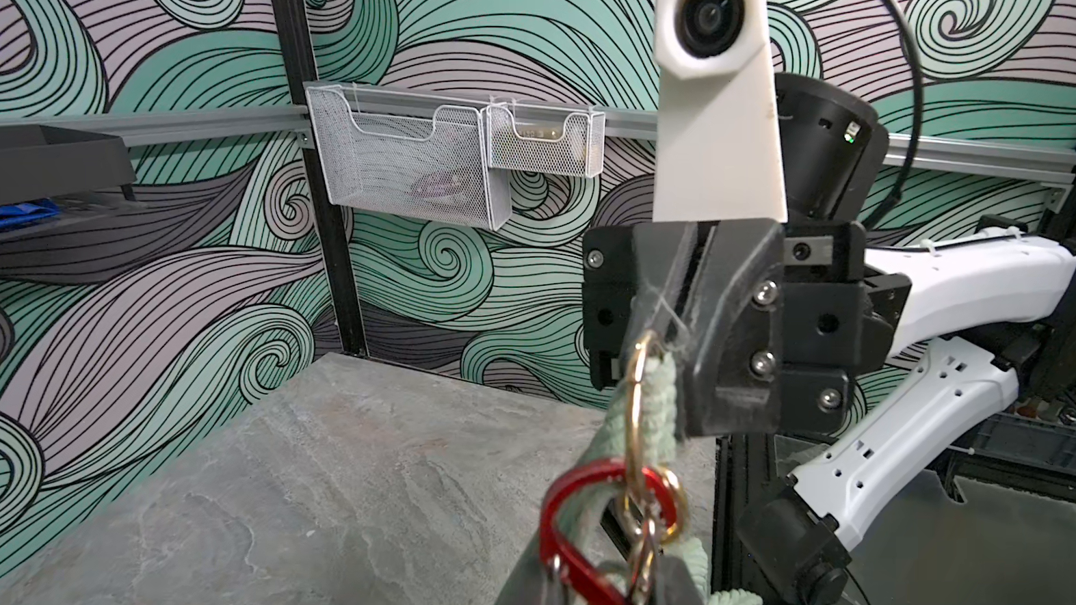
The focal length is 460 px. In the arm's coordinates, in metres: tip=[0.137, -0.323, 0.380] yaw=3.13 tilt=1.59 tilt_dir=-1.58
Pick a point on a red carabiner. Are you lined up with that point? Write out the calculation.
Red carabiner: pixel (579, 542)
Where the gripper would land if lowered vertically: (603, 581)
Gap right in the image ≈ -0.006 m
Gap up in the image ≈ -0.001 m
Image right, in the arm's axes = (cos(yaw), sin(yaw)) = (cos(3.13), sin(3.13)) = (-1.000, 0.012)
Image up, in the arm's axes = (-sin(yaw), cos(yaw)) = (-0.012, -1.000)
Move = gap right * image right + gap up * image up = -0.006 * (-1.000, 0.012) + (-0.001) * (-0.012, -1.000) = (0.006, 0.001) m
Goal = tip + move = (0.137, -0.323) + (0.006, 0.001) = (0.143, -0.322) m
Length of the move = sqrt(0.006^2 + 0.001^2) = 0.006 m
Lined up (within 0.02 m)? 0.006 < 0.02, so yes
